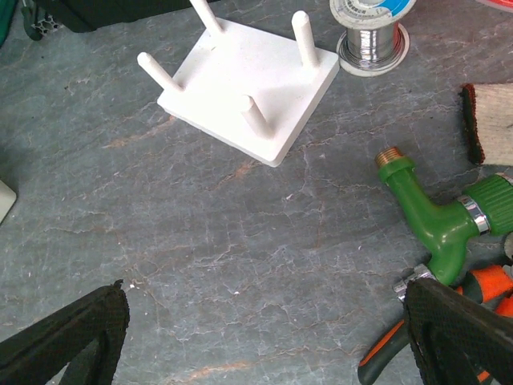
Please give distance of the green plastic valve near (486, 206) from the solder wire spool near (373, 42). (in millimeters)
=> Estimated: 153 millimeters.
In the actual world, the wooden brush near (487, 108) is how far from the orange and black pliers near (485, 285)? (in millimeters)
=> It's about 131 millimeters.
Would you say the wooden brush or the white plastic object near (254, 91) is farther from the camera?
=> I'd go with the white plastic object.
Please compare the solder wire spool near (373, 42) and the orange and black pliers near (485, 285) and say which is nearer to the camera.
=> The orange and black pliers.
